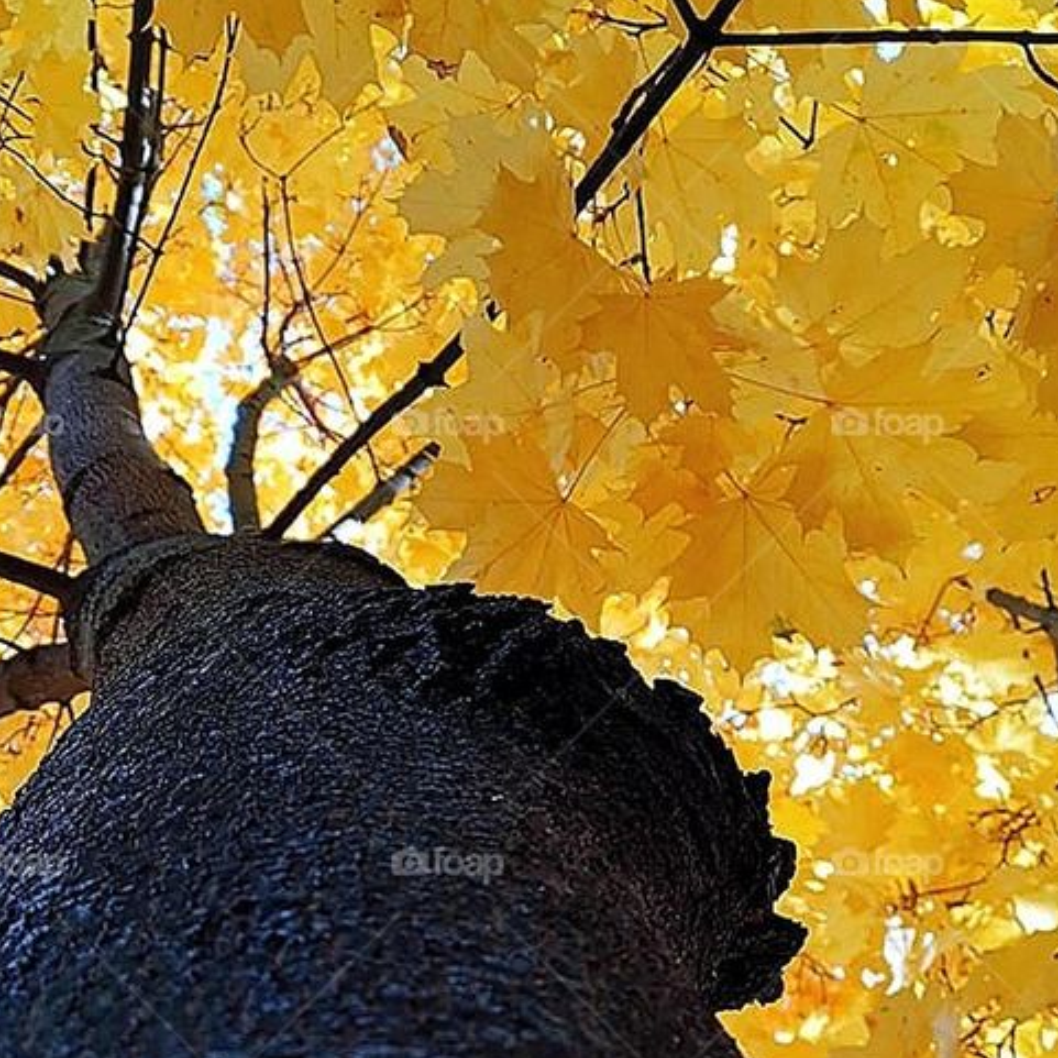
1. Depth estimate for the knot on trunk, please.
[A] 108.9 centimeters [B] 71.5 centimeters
A
